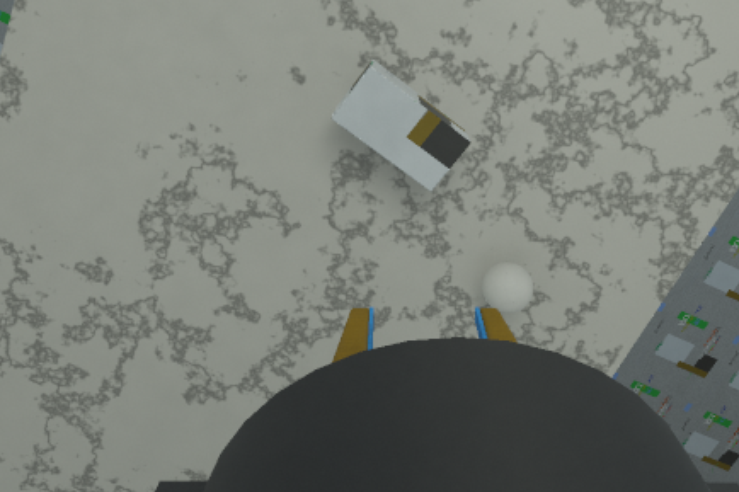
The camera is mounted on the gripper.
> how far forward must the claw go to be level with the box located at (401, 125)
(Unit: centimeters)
It's 28.3 centimeters.
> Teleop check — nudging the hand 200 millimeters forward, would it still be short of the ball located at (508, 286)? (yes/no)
yes
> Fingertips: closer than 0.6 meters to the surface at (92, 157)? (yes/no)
yes
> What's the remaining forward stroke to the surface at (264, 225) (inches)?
About 13.0 inches.
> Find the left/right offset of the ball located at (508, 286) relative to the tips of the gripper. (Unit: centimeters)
About 8.8 centimeters right, I think.
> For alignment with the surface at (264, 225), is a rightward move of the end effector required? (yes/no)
no
